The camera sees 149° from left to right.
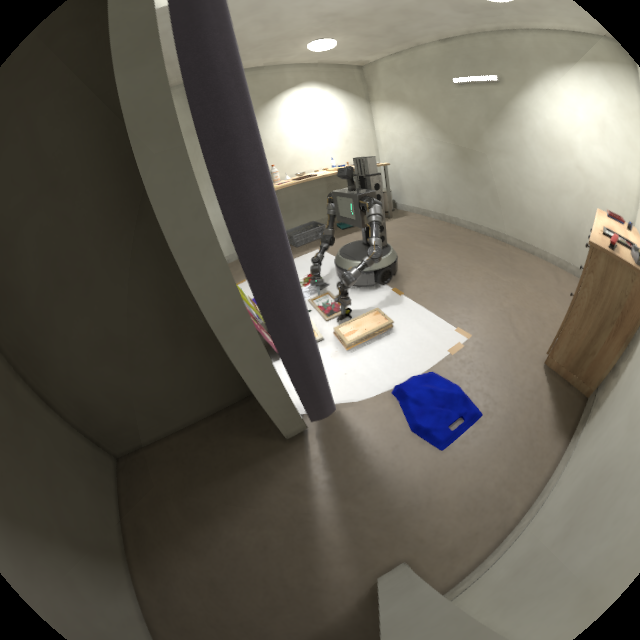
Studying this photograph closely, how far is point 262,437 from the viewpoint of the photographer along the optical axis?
1.172 m

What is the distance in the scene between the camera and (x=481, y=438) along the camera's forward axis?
90.5 cm

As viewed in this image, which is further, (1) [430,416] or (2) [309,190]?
(2) [309,190]

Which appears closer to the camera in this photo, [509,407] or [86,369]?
[86,369]

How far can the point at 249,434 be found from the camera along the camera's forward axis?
1.196 m

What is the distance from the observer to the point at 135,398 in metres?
1.014

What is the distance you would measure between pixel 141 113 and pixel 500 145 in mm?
3082

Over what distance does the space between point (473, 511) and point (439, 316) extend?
4.169 ft

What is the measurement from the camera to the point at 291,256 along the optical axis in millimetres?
650

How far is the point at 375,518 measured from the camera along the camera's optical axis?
765mm

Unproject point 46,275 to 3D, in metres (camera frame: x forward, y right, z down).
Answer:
(0.538, -1.116, -0.182)

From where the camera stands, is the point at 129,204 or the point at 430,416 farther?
the point at 430,416

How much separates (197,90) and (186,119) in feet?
9.217

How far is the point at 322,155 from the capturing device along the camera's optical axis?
2.995 meters

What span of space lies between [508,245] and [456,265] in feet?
3.317

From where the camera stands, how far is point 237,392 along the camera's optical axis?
4.424 feet

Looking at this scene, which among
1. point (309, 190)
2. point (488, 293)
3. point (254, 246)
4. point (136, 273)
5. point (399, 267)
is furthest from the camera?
point (309, 190)

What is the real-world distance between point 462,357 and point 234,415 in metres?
1.397

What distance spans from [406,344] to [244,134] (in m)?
1.395

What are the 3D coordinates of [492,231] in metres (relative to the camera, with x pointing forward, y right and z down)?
(2.387, 2.136, -1.096)

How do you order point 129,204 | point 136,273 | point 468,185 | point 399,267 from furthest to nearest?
point 468,185 > point 399,267 > point 136,273 > point 129,204

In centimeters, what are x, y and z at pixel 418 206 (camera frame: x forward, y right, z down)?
(330.2, 151.6, -174.7)

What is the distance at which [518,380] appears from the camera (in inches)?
41.75
